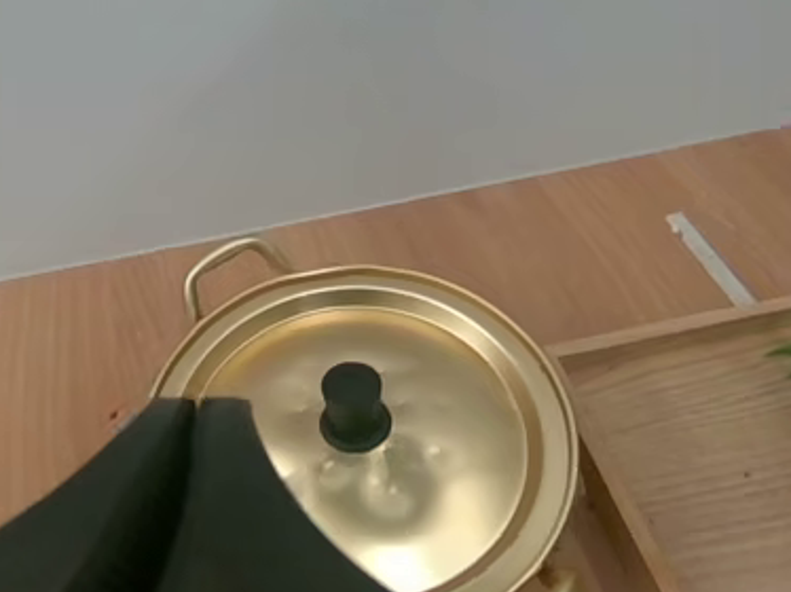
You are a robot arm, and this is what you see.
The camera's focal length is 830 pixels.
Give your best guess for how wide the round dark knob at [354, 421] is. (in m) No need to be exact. Probably around 0.02 m.
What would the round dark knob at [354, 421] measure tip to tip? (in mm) Roughly 34 mm.
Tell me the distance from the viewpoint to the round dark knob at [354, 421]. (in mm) Maybe 298 mm.
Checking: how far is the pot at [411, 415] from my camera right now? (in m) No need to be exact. It's 0.33 m away.
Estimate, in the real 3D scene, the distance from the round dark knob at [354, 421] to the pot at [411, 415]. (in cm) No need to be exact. approx 4 cm
